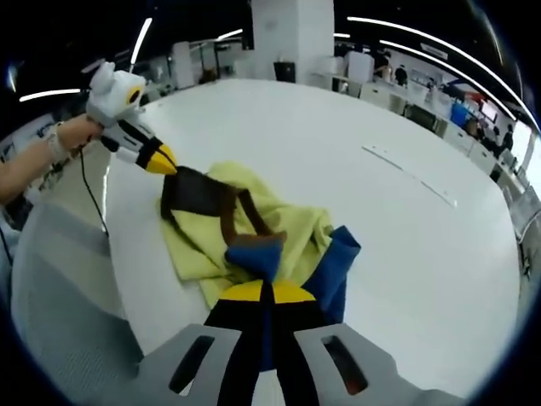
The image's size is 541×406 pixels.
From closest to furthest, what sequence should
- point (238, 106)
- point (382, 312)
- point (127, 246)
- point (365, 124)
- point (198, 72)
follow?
point (382, 312) → point (127, 246) → point (365, 124) → point (238, 106) → point (198, 72)

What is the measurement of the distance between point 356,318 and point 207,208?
0.753ft

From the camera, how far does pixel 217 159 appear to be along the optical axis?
0.372 meters

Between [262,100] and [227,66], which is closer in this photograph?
[262,100]

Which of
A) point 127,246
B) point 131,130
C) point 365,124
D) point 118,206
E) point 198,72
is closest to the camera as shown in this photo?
point 131,130

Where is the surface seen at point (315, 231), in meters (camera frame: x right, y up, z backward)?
(0.050, -0.032, -0.195)

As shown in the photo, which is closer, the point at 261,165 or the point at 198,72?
the point at 261,165

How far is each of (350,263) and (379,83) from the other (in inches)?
115.29

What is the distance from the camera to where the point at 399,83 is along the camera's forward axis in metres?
3.352

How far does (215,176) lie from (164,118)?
0.672m

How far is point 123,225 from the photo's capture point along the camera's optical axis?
0.245 meters

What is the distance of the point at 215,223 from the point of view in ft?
0.747

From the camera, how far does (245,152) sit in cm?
38.8

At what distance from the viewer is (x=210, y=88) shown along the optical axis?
1.182 m

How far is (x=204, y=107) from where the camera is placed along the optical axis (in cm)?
71.1

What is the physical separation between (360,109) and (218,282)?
0.843 metres

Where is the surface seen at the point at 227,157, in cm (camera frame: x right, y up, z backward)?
(-9.2, 9.9, -37.5)

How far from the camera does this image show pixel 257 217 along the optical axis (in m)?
0.225

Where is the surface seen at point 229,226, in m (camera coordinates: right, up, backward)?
(-0.052, -0.030, -0.224)

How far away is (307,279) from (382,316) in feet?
0.349

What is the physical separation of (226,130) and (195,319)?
473mm

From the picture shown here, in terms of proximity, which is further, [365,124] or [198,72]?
[198,72]

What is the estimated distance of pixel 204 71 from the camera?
5.165 meters
